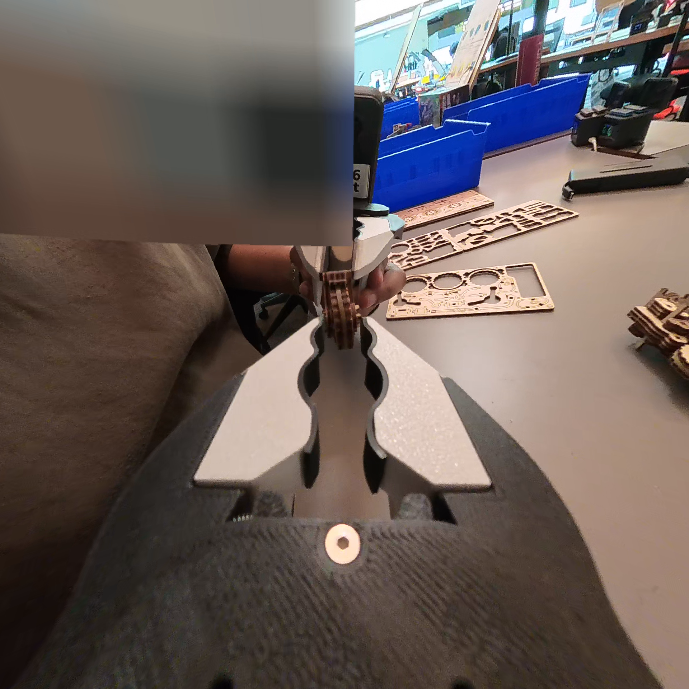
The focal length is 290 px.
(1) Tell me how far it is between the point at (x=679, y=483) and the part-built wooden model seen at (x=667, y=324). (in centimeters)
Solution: Approx. 10.9 cm.
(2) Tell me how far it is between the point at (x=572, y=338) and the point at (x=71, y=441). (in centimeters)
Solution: Approx. 35.5 cm.
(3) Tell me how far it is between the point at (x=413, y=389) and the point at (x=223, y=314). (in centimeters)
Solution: Approx. 28.8 cm.
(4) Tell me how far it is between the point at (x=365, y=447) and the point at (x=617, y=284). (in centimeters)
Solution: Approx. 34.6 cm.
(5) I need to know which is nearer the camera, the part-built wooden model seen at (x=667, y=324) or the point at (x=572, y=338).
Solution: The part-built wooden model seen at (x=667, y=324).
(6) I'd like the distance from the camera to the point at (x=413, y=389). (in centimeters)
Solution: Approx. 8.9 cm.
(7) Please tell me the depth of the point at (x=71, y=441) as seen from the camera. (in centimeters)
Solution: Approx. 14.4 cm.
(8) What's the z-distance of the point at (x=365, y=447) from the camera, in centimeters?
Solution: Approx. 8.1 cm.
